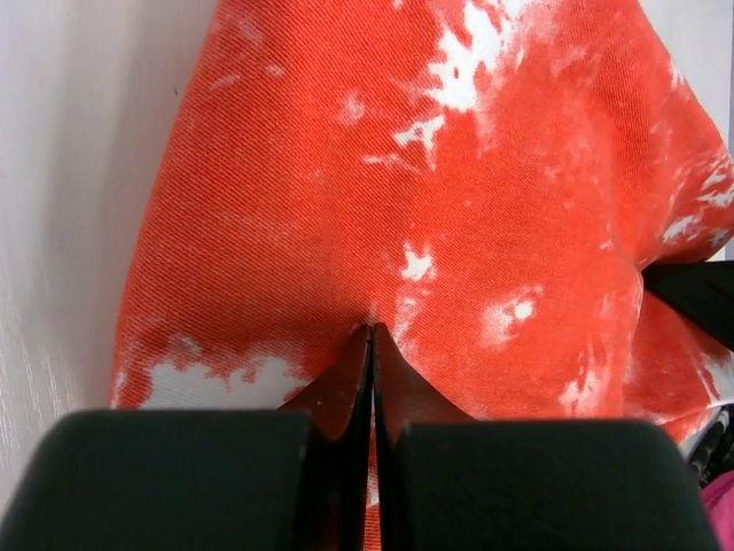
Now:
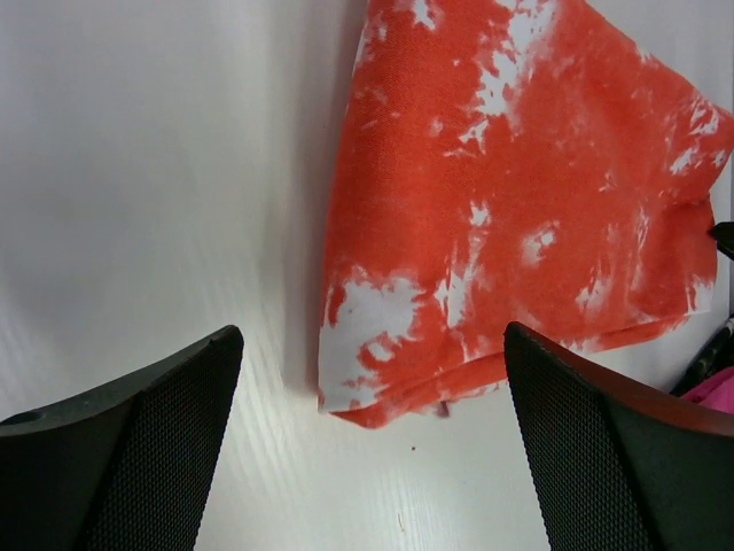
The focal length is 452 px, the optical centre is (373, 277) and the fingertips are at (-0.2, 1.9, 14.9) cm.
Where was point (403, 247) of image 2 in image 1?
[278, 305]
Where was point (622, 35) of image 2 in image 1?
[656, 37]
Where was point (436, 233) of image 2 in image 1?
[340, 286]
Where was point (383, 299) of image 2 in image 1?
[230, 394]
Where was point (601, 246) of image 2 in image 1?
[592, 323]
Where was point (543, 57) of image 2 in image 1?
[542, 36]
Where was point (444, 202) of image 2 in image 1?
[359, 238]
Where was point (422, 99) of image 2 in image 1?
[329, 53]
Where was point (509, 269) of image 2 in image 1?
[460, 350]
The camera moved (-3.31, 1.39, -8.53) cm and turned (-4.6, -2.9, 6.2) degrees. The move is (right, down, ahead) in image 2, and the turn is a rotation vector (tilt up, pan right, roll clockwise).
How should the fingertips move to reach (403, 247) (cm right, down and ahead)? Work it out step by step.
Match in image 1: (278, 305)
Lens distortion: small
With the camera's turn undone = (278, 305) rotated by (4.6, 2.9, -6.2) degrees = (303, 277)
Shift in x = 303 - 403 = -100 px
Pixels from centre = 303 - 373 = -70 px
Depth = (focal length * move right - pixels from centre * move ahead) / shift = (452 * (-3.31) - (-70) * (-8.53)) / (-100) = (-1496.12 - 597.1) / (-100) = -2093.22 / (-100) = 20.9 cm
Right of the camera = (x - centre x) * depth / focal length = (403 - 373) * 20.9 / 452 = 1.4 cm
Down from the camera = (y - centre y) * depth / focal length = (247 - 277) * 20.9 / 452 = -1.4 cm
Offset = (right, down, depth) - fingertips = (1.4, -1.4, 20.9) - (-0.2, 1.9, 14.9) = (1.6, -3.3, 6.0) cm
Is that point where the fingertips would close? no
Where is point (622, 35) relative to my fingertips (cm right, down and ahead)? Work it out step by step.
Match in image 1: (656, 37)
Lens distortion: small
With the camera's turn undone = (656, 37) rotated by (4.6, 2.9, -6.2) degrees = (672, -55)
Shift in y = -55 - 35 = -90 px
Pixels from centre = -55 - 277 = -332 px
Depth = (focal length * move down - pixels from centre * move ahead) / shift = (452 * 1.39 - (-332) * (-8.53)) / (-90) = (628.28 - 2831.96) / (-90) = -2203.68 / (-90) = 24.5 cm
Right of the camera: about 13.8 cm
Down from the camera: about -13.4 cm
Offset = (right, down, depth) - fingertips = (13.8, -13.4, 24.5) - (-0.2, 1.9, 14.9) = (14.0, -15.3, 9.6) cm
Is that point where the fingertips would close? no
